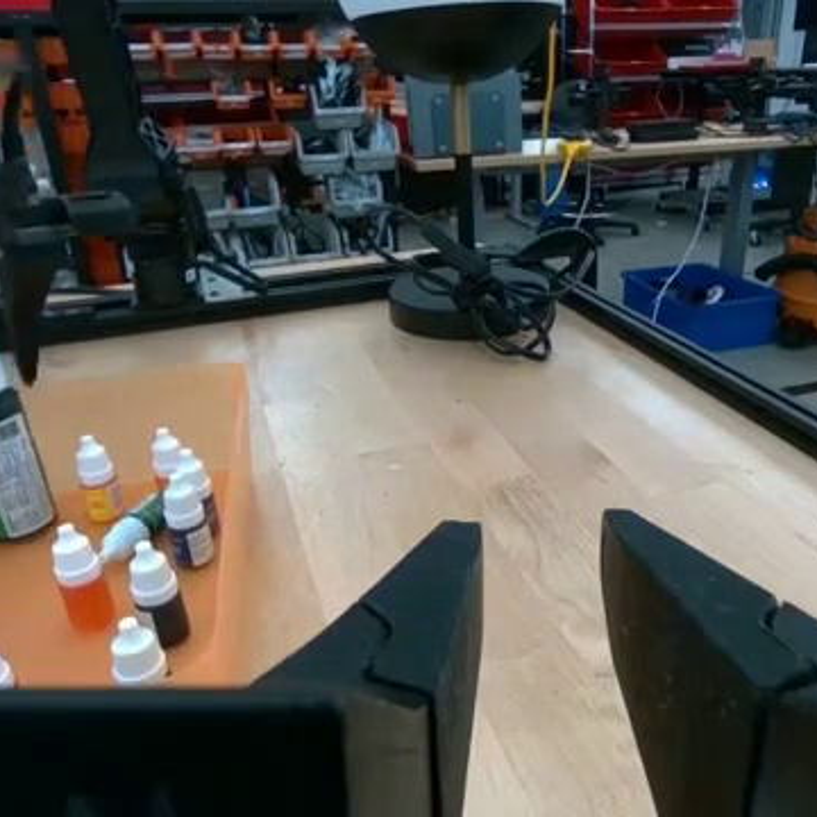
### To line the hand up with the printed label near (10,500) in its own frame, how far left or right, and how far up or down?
left: 246 mm; down: 115 mm

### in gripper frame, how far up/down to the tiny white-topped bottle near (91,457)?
down: 99 mm

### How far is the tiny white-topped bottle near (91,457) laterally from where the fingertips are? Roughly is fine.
left: 208 mm

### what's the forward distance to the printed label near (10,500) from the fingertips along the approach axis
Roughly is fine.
233 mm

